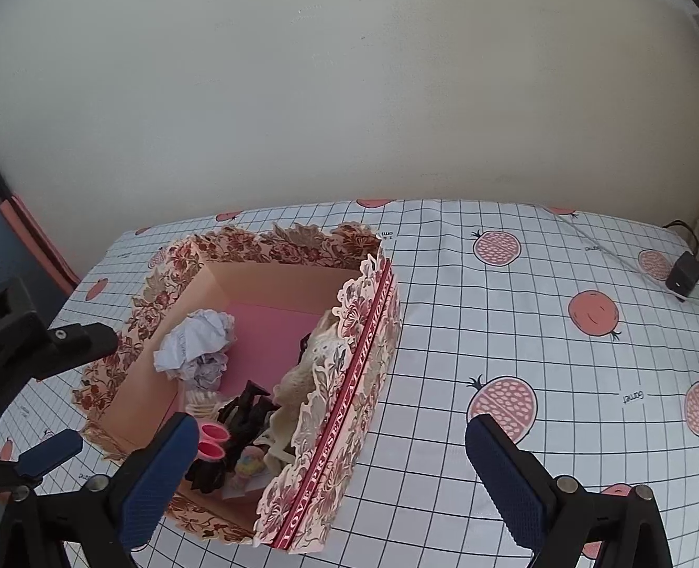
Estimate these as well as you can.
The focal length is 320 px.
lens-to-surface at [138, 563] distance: 174 mm.
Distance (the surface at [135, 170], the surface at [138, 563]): 823 mm.
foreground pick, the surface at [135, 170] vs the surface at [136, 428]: The surface at [136, 428].
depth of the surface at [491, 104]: 396 mm.
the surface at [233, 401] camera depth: 243 mm.
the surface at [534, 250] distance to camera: 367 mm.
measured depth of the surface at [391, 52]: 383 mm.
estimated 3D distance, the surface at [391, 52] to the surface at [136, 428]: 587 mm.
